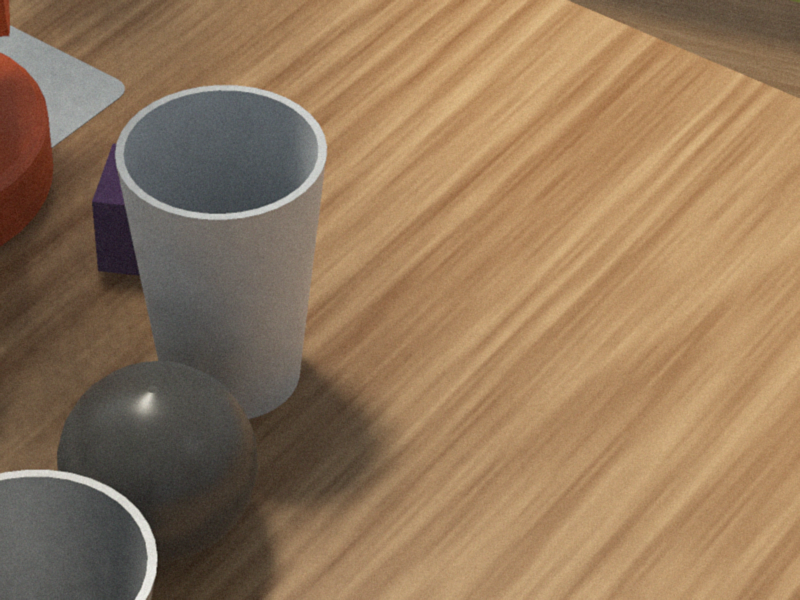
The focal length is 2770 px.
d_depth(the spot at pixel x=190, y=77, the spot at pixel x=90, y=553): 0.273 meters
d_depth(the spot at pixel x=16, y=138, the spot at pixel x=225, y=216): 0.152 meters
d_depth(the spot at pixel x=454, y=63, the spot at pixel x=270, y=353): 0.189 meters
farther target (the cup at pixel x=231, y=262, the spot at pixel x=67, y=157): the spot at pixel x=67, y=157
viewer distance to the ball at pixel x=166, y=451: 0.964 meters
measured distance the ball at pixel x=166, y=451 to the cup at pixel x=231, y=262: 0.078 meters
